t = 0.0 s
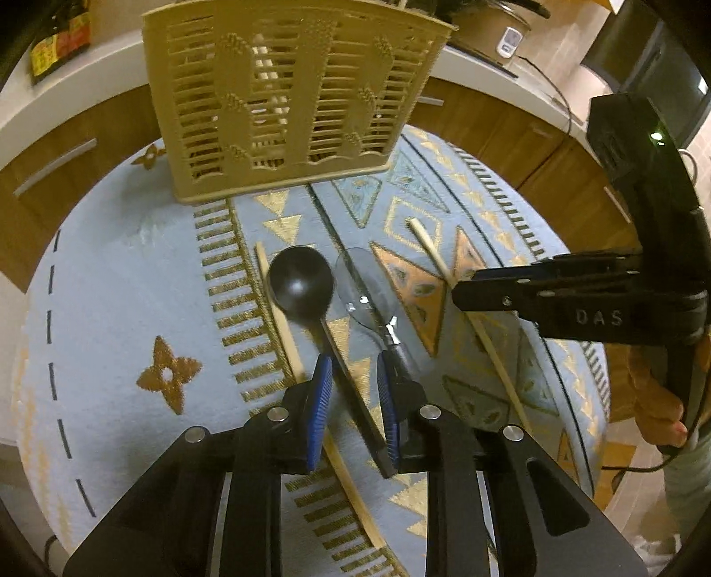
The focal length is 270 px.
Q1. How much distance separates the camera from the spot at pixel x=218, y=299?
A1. ~15 cm

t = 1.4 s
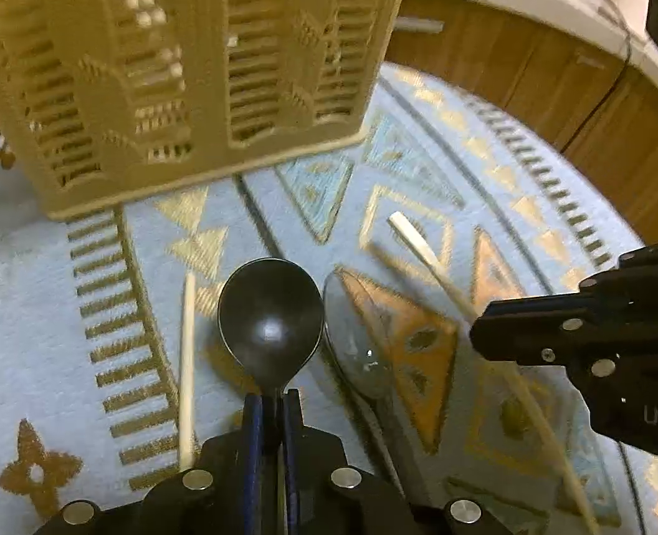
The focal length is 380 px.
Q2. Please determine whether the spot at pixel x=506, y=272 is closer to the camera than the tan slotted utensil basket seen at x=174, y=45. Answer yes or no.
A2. no

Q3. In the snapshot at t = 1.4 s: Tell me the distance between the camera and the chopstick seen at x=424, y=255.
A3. ~18 cm

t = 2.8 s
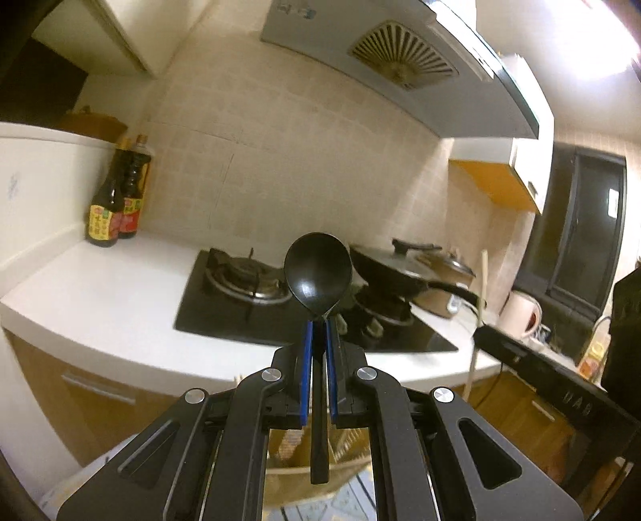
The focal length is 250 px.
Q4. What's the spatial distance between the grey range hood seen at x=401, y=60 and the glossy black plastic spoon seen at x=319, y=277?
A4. ~76 cm

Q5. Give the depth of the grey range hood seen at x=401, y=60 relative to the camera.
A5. ~51 cm

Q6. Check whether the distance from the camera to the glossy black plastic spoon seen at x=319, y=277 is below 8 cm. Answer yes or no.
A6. no

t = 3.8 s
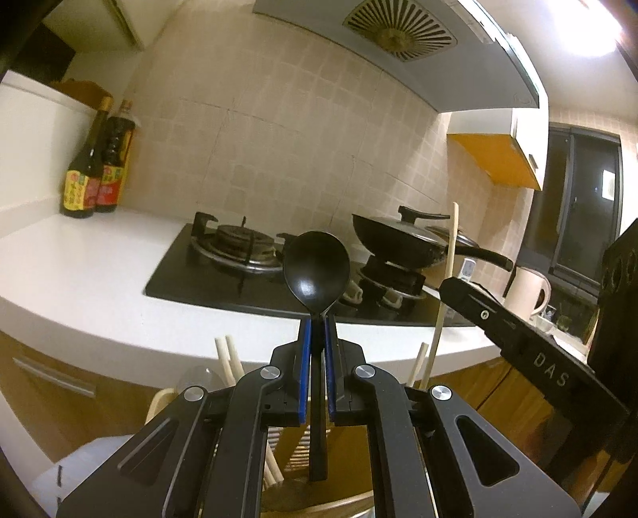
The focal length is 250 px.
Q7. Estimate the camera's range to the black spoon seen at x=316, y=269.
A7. ~13 cm

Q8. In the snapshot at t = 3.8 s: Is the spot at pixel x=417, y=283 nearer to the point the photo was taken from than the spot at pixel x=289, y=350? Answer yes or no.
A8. no

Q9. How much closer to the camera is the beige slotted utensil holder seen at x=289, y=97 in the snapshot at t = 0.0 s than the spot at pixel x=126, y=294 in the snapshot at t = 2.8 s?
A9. 21 cm

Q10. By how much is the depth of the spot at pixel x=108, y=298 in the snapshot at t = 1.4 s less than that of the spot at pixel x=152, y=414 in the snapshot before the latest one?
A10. 12 cm

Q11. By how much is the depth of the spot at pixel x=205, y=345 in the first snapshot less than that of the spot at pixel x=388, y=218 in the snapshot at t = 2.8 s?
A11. 84 cm

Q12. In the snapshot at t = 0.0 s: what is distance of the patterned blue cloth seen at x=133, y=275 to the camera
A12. ~14 cm

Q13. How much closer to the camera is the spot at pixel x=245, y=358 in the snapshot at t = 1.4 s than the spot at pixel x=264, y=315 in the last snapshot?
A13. 17 cm

